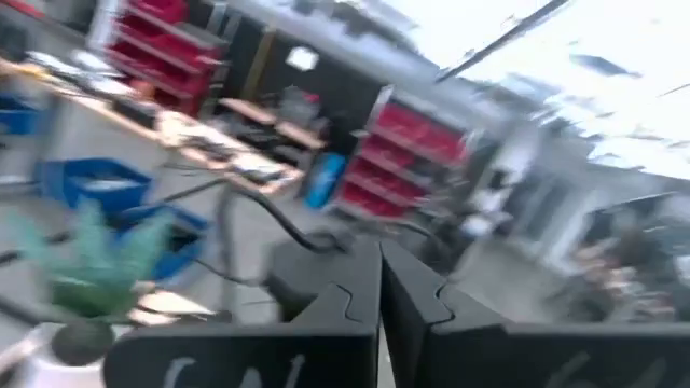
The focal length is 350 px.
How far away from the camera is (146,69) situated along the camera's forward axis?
4377 millimetres

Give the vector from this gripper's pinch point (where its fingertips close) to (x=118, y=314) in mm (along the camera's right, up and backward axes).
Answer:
(-271, -114, -282)

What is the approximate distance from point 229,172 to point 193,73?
10.730 ft

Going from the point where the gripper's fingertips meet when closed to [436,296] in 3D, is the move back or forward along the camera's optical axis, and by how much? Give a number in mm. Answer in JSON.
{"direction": "back", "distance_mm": 42}

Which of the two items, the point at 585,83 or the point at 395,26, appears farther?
the point at 395,26

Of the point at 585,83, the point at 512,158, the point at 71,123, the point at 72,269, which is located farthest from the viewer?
the point at 512,158

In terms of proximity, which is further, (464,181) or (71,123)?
(464,181)

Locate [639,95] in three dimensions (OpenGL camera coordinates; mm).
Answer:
(3011, 1051, -3558)

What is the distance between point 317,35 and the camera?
445.6 cm

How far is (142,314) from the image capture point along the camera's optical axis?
0.582 metres

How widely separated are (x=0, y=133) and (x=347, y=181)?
3.120 metres

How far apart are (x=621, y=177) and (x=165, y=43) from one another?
5869mm

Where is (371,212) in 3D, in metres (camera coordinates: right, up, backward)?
(0.291, -0.194, -4.340)

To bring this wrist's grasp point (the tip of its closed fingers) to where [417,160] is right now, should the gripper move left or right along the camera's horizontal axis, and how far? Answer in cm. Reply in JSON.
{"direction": "right", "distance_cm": 83.9}

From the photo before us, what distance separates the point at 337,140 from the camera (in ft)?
14.825

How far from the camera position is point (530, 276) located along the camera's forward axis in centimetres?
455.7

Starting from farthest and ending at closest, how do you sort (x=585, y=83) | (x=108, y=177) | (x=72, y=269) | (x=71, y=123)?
1. (x=585, y=83)
2. (x=71, y=123)
3. (x=108, y=177)
4. (x=72, y=269)

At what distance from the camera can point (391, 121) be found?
13.980ft

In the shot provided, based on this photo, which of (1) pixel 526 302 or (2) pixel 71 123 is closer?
(2) pixel 71 123

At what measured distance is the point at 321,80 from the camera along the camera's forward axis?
14.823ft

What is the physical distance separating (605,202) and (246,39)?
498.4cm

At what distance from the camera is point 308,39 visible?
4474 millimetres

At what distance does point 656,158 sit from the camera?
3.991 metres

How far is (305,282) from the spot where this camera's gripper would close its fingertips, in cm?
14.9

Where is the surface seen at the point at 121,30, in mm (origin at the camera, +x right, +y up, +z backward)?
(-2833, 2082, -4311)

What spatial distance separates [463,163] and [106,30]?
483.8cm

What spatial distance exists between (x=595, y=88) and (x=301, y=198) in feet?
11.668
